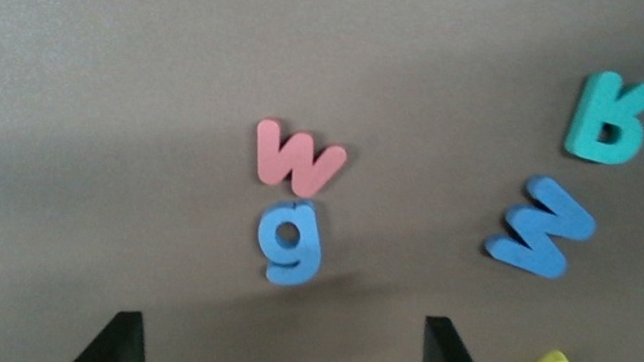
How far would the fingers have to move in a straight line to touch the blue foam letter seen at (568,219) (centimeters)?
12.0
